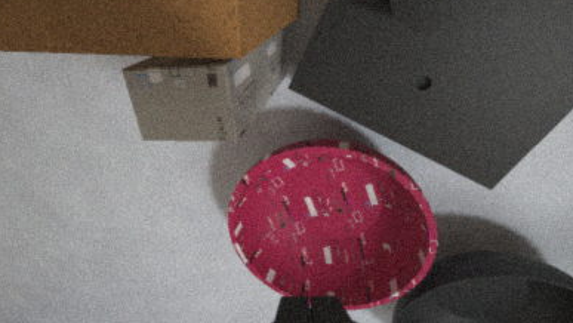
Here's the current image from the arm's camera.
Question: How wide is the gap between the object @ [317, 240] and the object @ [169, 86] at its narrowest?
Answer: About 4cm.

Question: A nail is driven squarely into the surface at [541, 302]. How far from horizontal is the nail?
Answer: About 52 degrees.

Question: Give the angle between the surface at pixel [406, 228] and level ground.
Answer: About 52 degrees.

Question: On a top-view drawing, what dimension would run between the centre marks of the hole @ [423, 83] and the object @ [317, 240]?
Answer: About 12cm.

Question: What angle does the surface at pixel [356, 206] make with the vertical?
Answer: About 90 degrees.

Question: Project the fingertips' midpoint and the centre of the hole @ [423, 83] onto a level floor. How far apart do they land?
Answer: About 5cm.

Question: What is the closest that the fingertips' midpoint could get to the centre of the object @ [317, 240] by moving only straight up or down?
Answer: About 9cm.

